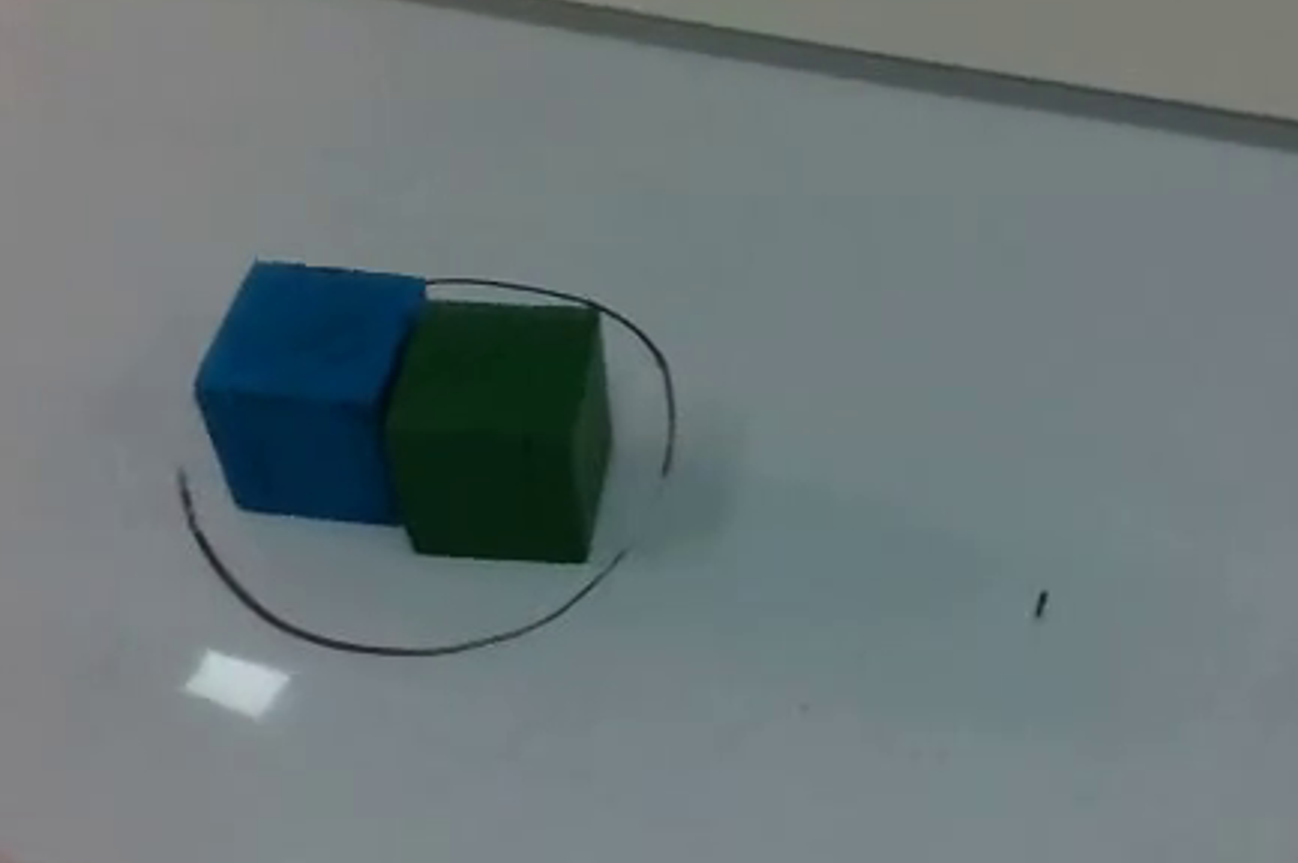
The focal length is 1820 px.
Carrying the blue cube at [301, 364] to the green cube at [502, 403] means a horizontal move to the right in the frame.
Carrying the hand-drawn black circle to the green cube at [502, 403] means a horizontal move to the right in the frame.
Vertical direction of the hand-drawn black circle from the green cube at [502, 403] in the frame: down
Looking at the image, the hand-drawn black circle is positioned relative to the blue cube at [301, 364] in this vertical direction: down.
